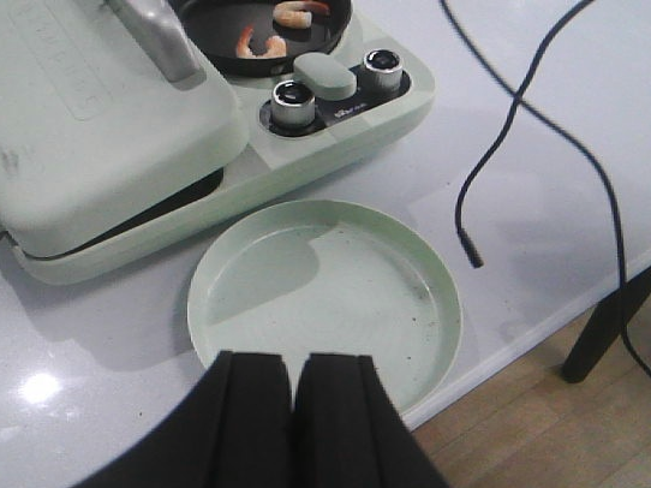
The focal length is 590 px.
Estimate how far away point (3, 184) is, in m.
0.35
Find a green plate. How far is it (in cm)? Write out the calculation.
Location: (308, 277)
Edge pixels: (199, 266), (461, 327)
Size in pixels = sqrt((461 - 199)^2 + (327 - 266)^2) = 269 px
Real size ≈ 18.5 cm
Distance = focal length * real size / size in pixels = 590 * 18.5 / 269 = 40.6 cm
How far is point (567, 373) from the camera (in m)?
1.26
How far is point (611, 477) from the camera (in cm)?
114.8
